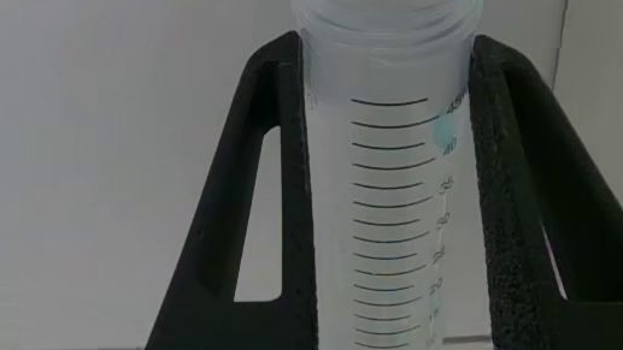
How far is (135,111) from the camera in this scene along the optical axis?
38.5cm

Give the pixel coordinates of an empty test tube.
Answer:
(387, 143)

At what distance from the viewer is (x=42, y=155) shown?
1.237 ft

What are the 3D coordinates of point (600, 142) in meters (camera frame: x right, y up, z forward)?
(0.157, 0.018, 0.420)

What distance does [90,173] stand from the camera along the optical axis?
1.279ft

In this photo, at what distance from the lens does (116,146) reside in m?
0.389

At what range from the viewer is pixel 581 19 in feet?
1.428

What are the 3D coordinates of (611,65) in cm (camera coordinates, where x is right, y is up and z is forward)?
(16.3, 6.0, 41.7)

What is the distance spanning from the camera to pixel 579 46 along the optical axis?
1.424ft

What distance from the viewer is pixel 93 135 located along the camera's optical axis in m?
0.383

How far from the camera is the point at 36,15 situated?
35.3cm
